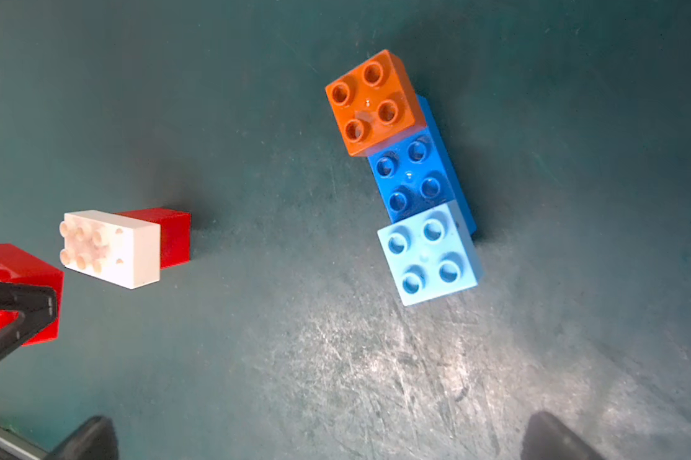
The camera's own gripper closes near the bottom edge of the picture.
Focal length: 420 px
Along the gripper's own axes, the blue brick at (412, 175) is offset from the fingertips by 4.8cm to the right, 1.5cm up and 11.4cm forward.
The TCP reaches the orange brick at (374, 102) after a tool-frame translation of 2.8cm to the right, 4.6cm up and 11.5cm forward.
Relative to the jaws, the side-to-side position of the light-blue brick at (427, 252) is 4.9cm to the right.
